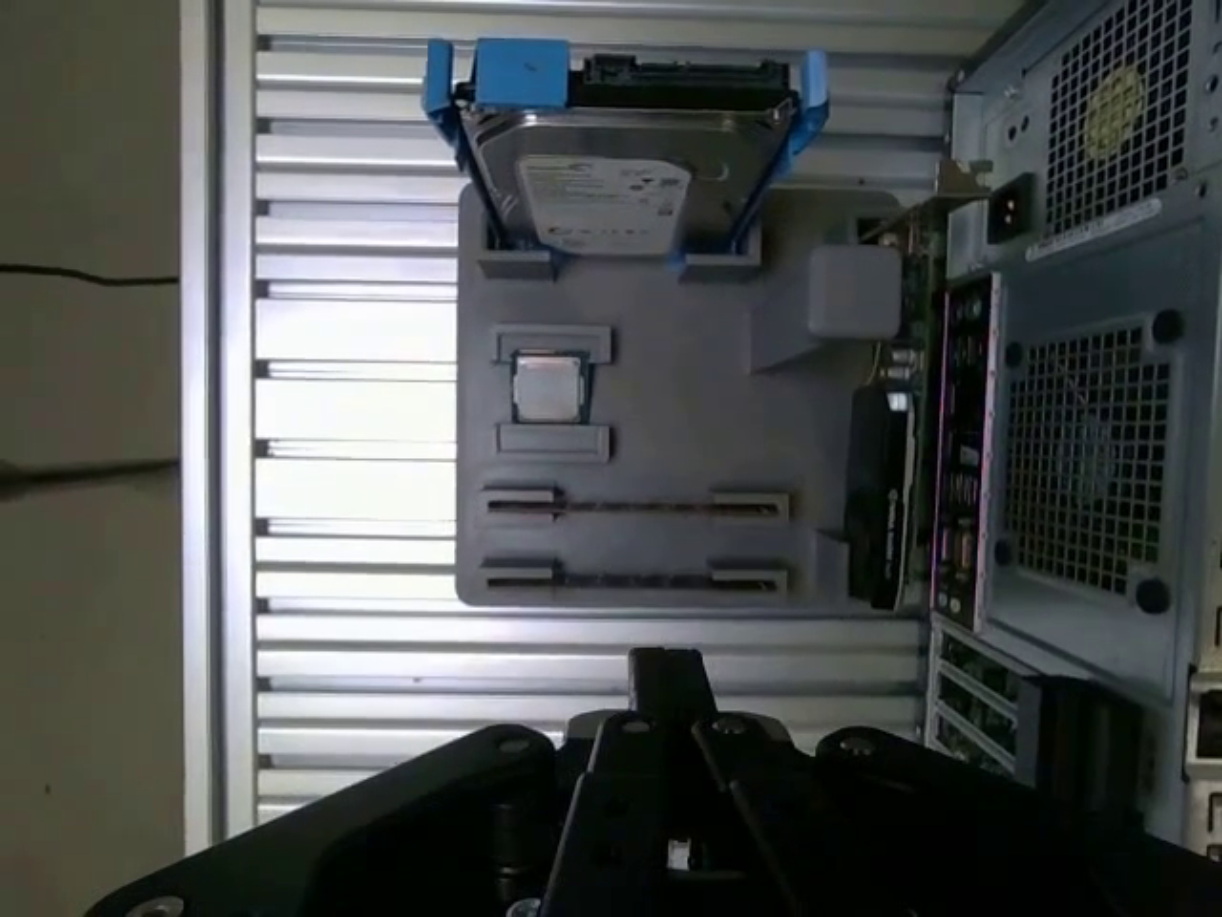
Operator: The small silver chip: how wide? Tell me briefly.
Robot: About 34 mm across.
